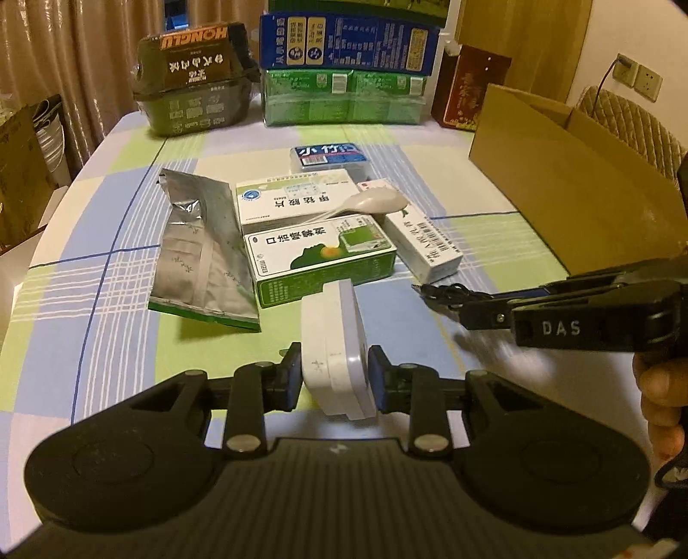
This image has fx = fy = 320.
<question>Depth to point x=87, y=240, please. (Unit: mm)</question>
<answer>About 271mm.</answer>
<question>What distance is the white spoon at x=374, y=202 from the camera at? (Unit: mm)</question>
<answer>About 282mm.</answer>
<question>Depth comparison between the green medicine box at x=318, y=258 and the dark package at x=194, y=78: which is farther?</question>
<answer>The dark package.</answer>
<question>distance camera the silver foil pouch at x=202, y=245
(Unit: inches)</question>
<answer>About 8.5in.</answer>
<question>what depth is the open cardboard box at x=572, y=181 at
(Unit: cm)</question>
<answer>About 26.0cm.</answer>
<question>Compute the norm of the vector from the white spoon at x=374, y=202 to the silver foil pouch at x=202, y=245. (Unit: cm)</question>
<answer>About 15.2cm.</answer>
